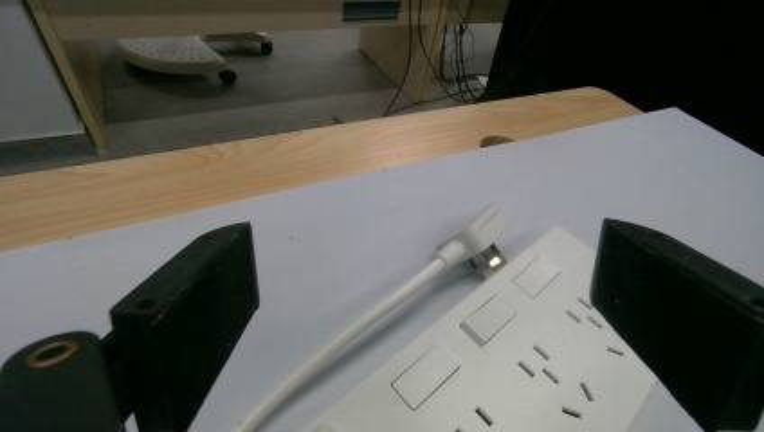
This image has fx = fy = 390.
Along the camera axes (x right, y down, z forward), how far is the switch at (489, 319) from the camera in each direction? Give signed values in cm. (5.1, 4.9, 18.7)
If the camera's axes are x right, y down, z forward, what are the coordinates of the power strip relative to the camera, in cm? (6.2, 6.6, 17.4)
